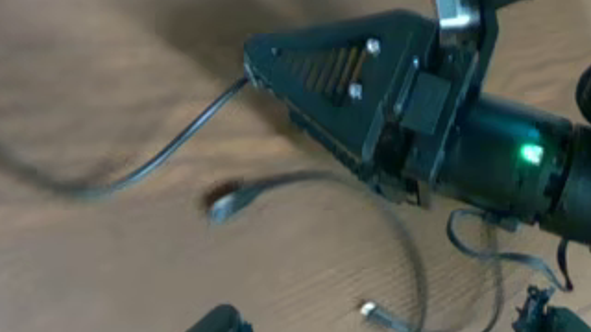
- Which is nearest the camera out of the surface at column 375, row 154 and the surface at column 32, row 144?
- the surface at column 375, row 154
- What distance is the surface at column 191, row 37 from the camera at?
- around 407mm
- Which is closer to the camera if you compare the surface at column 580, row 237 and the surface at column 95, row 170?
- the surface at column 580, row 237
- distance from camera to the surface at column 41, row 292?
- around 314mm
